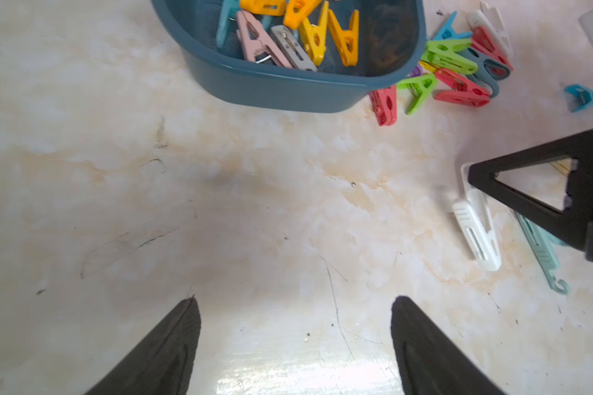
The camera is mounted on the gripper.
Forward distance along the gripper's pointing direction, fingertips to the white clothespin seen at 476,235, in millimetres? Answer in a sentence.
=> The forward distance from the fingertips along the tool axis to the white clothespin seen at 476,235 is 99 millimetres.
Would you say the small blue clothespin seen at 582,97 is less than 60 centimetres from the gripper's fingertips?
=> yes
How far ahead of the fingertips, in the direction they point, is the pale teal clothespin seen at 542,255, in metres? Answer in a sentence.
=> The axial distance from the jaws to the pale teal clothespin seen at 542,255 is 0.108 metres.
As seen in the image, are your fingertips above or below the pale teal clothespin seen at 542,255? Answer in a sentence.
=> The fingertips appear below the pale teal clothespin seen at 542,255 in the image.
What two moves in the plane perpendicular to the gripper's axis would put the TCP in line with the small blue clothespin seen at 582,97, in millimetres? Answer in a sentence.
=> The in-plane displacement from the gripper axis to the small blue clothespin seen at 582,97 amounts to 332 millimetres to the right and 26 millimetres up.
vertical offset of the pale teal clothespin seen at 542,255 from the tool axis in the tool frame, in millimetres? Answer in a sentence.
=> In the end effector's frame, the vertical correction needed to align with the pale teal clothespin seen at 542,255 is 75 millimetres down.
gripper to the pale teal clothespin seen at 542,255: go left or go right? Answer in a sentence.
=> To center on the pale teal clothespin seen at 542,255, the arm must translate right.
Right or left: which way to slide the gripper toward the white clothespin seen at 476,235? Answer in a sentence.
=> With respect to the fingers, the white clothespin seen at 476,235 is located on the right.
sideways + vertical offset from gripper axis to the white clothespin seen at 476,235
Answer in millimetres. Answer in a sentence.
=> To line the gripper up with the white clothespin seen at 476,235 in its own frame, it should move 148 millimetres to the right and 47 millimetres down.
